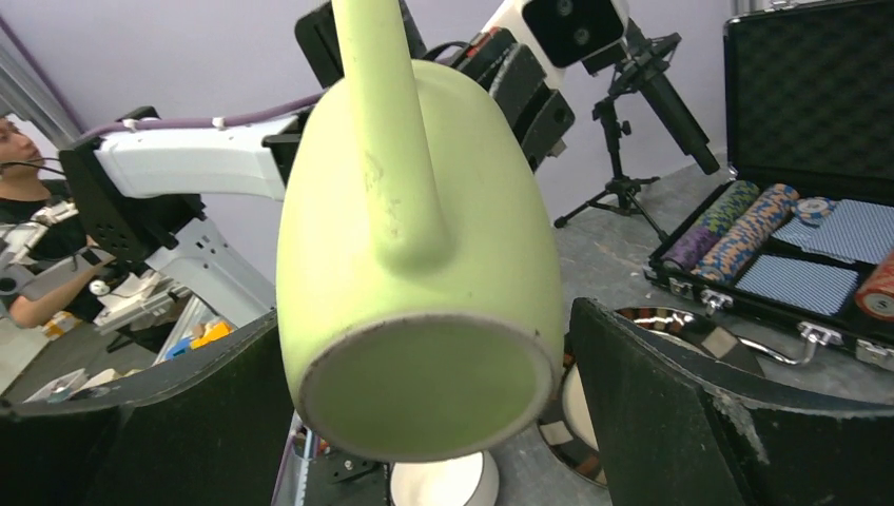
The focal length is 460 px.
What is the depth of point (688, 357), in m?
0.09
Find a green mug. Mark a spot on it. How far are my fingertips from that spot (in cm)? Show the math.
Where the fingertips would meet: pixel (439, 305), depth ~ 15.0 cm
Green mug: pixel (420, 284), depth ~ 8.7 cm
Forward = object depth - fingertip depth = 8.7 - 15.0 = -6.3 cm
Right of the fingertips ~ -0.3 cm
Down from the fingertips ~ -1.1 cm
Straight-line distance = sqrt(forward**2 + right**2 + down**2) = sqrt((-6.3)**2 + (-0.3)**2 + (-1.1)**2) = 6.4 cm
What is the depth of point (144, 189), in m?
0.40
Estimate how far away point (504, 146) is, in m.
0.12
